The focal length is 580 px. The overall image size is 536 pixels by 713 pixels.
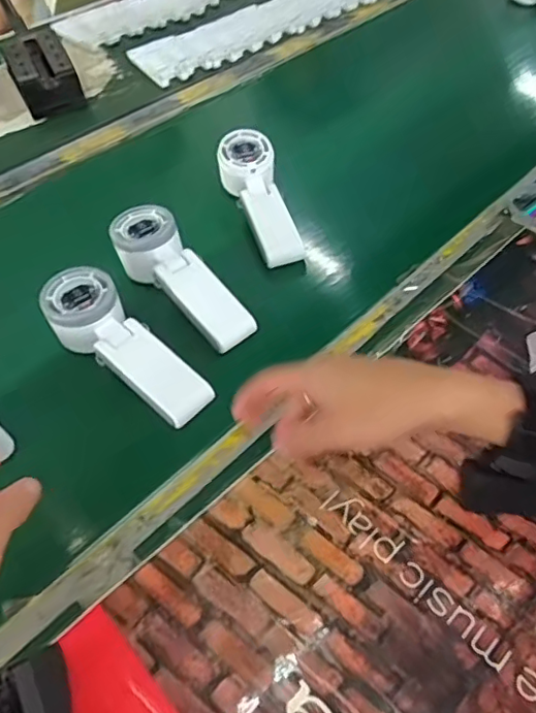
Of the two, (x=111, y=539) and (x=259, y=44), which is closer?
(x=111, y=539)

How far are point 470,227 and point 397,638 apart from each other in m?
0.395

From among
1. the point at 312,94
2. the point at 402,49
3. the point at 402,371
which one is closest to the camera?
the point at 402,371

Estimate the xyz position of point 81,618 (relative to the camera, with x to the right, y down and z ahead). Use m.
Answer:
(-0.114, 0.162, 0.391)

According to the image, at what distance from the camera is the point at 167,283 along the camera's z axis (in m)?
0.528

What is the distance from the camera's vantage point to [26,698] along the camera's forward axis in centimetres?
29.2

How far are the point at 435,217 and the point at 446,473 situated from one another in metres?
1.492

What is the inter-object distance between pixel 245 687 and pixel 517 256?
431 millimetres

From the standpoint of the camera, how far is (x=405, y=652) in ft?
1.182

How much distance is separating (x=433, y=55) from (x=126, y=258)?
1260 mm

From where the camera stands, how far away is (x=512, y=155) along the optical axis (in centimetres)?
142.7

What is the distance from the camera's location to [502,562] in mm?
385

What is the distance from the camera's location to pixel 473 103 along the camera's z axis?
1.423 metres

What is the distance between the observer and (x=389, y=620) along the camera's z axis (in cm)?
37.2

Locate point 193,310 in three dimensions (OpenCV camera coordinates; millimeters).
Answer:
(-62, -42, 516)

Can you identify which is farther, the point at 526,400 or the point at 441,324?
the point at 441,324

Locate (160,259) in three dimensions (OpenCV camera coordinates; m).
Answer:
(-0.095, -0.090, 0.540)

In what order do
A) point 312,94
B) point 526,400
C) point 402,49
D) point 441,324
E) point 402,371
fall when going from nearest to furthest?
point 526,400 < point 402,371 < point 441,324 < point 402,49 < point 312,94

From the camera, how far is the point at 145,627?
0.382m

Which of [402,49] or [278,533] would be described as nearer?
[278,533]

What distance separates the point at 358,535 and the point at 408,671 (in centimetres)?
8.6

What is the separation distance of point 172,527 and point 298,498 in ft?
0.292

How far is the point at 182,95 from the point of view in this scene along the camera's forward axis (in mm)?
765
